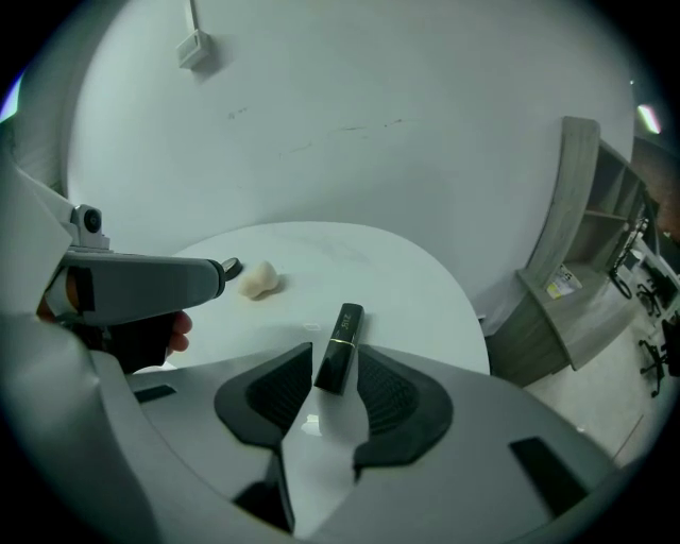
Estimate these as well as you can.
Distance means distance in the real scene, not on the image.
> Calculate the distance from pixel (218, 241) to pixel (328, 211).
37.6 centimeters
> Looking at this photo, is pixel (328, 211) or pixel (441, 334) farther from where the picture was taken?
pixel (328, 211)
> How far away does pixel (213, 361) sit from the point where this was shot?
14.1 centimeters
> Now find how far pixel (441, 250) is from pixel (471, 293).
30.2 centimeters
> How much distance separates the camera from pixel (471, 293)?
56.8 centimeters
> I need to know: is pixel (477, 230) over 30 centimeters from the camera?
yep
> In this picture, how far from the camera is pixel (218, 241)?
45.8 centimeters
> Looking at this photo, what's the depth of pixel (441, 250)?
47.2 centimeters
